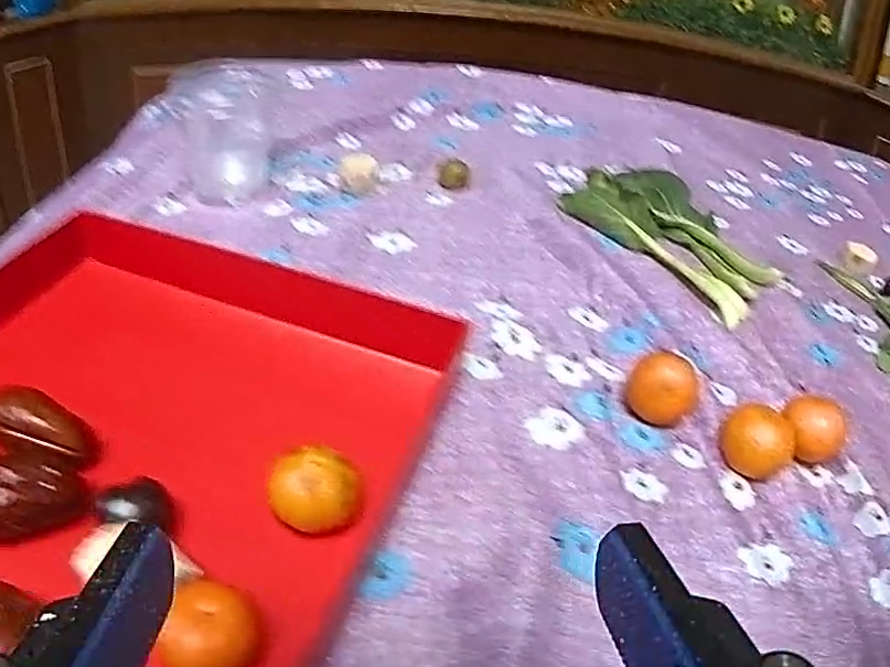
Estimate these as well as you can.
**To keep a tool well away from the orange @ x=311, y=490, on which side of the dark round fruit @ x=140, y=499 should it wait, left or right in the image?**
Left

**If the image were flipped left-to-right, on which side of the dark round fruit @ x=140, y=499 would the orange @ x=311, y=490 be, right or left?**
Left

